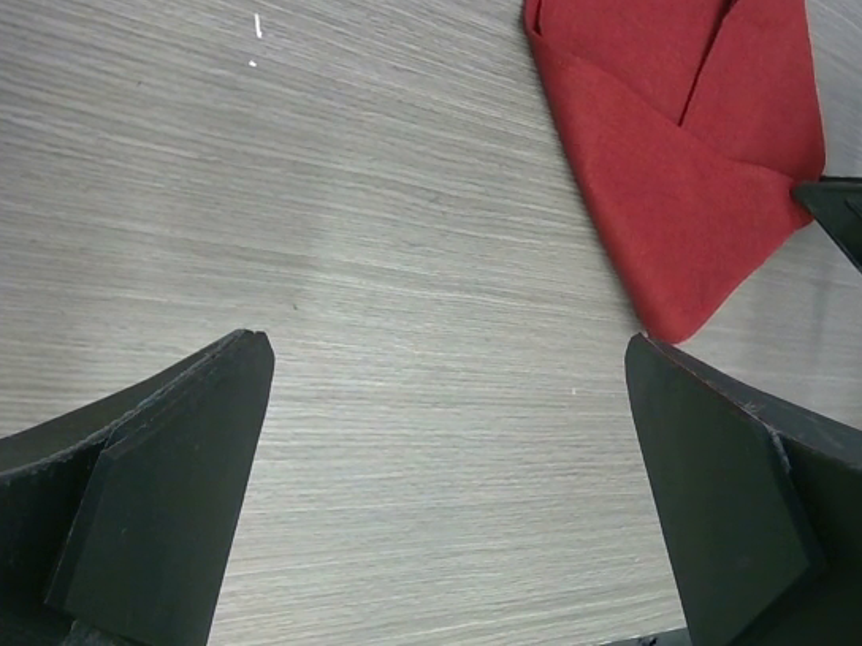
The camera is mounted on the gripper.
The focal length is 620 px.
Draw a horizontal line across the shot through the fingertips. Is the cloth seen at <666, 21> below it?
No.
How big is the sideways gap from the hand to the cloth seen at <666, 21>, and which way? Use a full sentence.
Lining my fingers up with the cloth seen at <666, 21> takes a sideways move of 0.142 metres right.
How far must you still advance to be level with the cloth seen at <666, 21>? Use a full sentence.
Along the gripper's pointing direction, the cloth seen at <666, 21> lies ahead of the fingertips by 0.305 metres.
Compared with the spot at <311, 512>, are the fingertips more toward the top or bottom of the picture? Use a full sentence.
The fingertips are nearer the top of the picture than the spot at <311, 512>.
